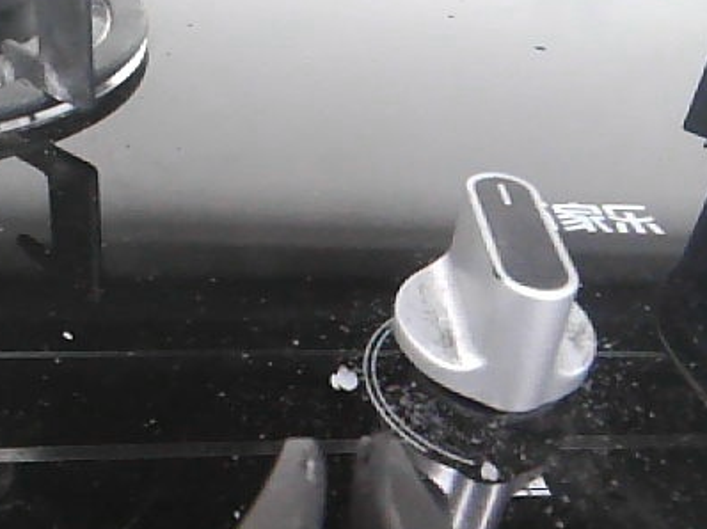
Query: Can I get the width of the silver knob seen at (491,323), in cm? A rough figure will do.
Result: 4 cm
